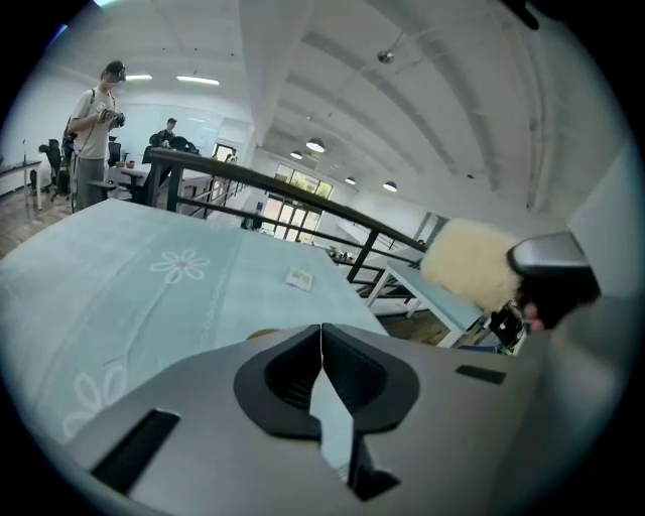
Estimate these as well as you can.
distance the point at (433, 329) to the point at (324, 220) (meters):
6.05
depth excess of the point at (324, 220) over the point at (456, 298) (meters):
6.02
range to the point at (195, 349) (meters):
0.18
